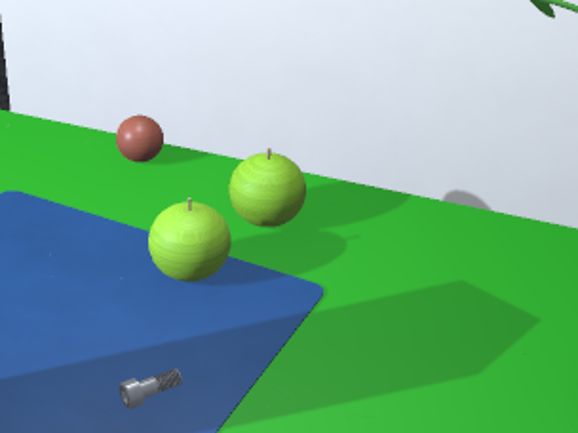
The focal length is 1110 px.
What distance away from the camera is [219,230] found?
84.3 cm

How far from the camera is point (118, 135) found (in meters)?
1.001

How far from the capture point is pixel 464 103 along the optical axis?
1.228 meters

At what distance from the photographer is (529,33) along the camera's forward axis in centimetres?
116.1

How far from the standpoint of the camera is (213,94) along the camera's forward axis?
4.367 ft

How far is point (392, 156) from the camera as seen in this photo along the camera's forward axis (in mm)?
1294

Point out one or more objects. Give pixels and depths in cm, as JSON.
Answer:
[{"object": "ball", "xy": [139, 139], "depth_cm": 99.3}, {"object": "bolt", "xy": [147, 388], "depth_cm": 74.3}]

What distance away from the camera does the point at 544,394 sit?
2.531ft
